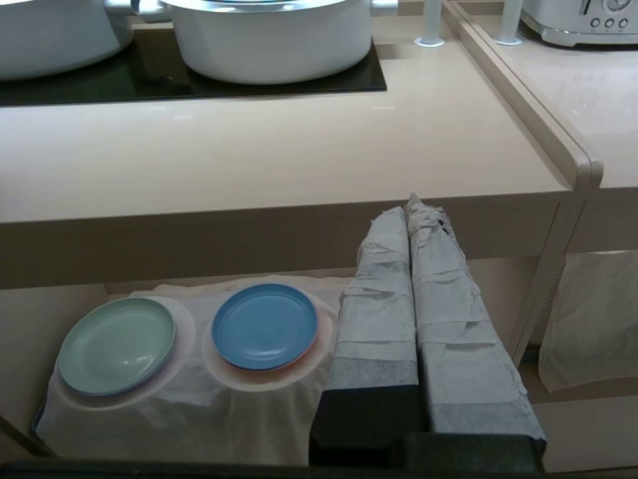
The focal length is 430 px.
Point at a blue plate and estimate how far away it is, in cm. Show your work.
Location: (265, 320)
Edge pixels: (212, 327), (317, 327)
Size in pixels = 317 − 212 = 105 px
Actual size ≈ 19.3 cm
Distance = focal length × actual size ÷ size in pixels = 430 × 19.3 ÷ 105 = 79.0 cm
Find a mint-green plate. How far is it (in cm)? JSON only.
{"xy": [117, 344], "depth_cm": 77.4}
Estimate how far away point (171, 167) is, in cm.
47.1
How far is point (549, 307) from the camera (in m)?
0.74
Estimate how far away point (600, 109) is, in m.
0.58
